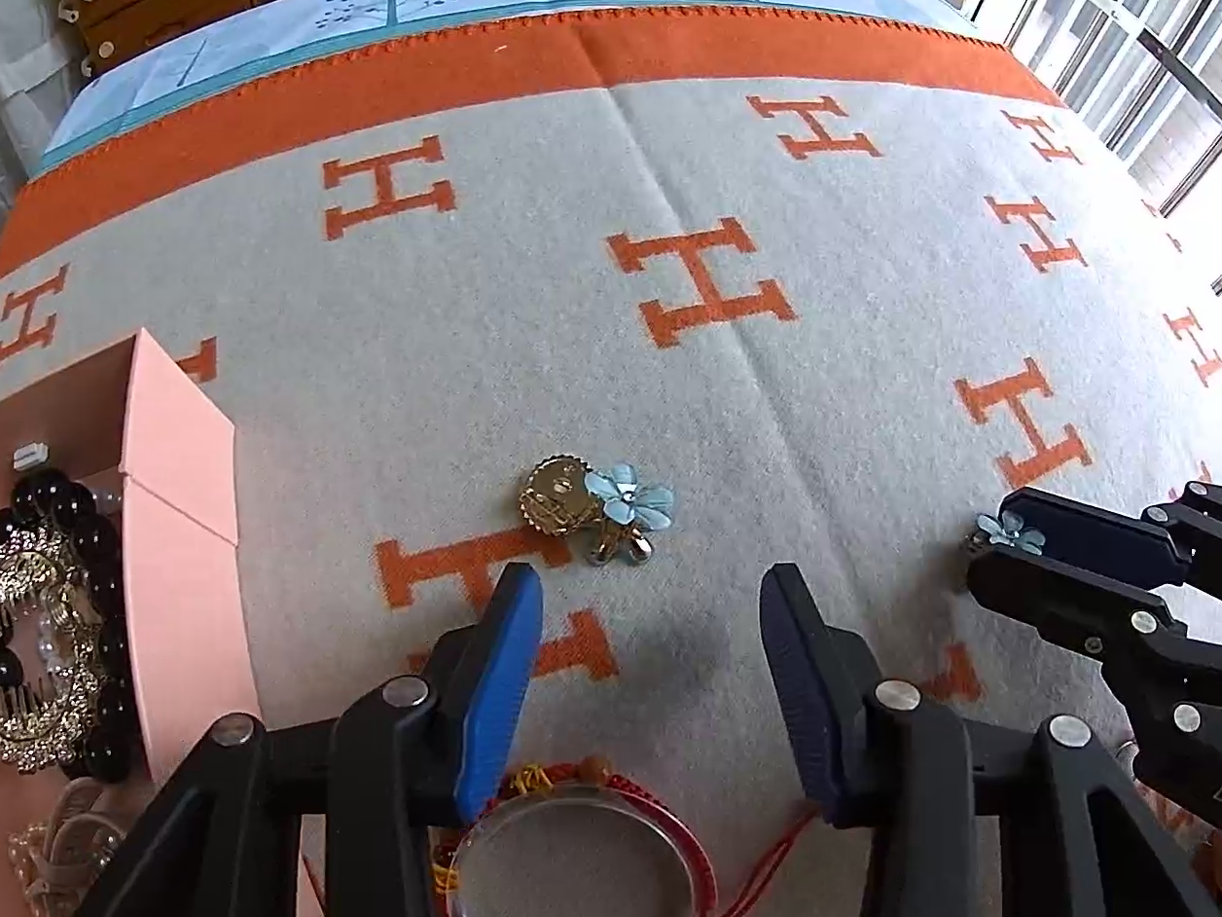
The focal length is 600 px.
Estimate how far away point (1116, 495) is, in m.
0.163
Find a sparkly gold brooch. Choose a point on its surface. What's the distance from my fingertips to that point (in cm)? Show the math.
Where the fingertips would meet: pixel (641, 586), depth ≈ 13.1 cm
Sparkly gold brooch: pixel (561, 497), depth ≈ 13.8 cm
Ahead = object depth − fingertip depth = 13.8 − 13.1 = 0.7 cm
Right of the fingertips ≈ -1.9 cm
Down from the fingertips ≈ -1.9 cm
Distance = √(ahead² + right² + down²) = √(0.7² + (-1.9)² + (-1.9)²) = 2.8 cm
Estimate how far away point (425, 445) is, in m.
0.145
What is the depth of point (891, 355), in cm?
17.4
